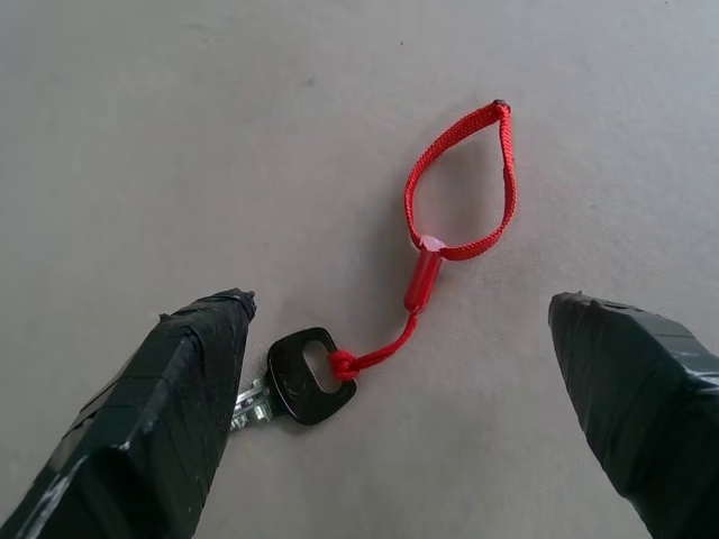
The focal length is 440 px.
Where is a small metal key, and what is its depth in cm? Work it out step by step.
Pixel: (288, 390)
Opposite edges: (267, 356), (302, 424)
Size in pixels = sqrt((302 - 267)**2 + (424 - 356)**2) = 76 px
Actual size ~ 2.1 cm
Depth = focal length * actual size / size in pixels = 440 * 2.1 / 76 = 12.2 cm
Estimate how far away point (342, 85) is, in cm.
15.0
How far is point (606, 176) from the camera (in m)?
0.13
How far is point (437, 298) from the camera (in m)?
0.13
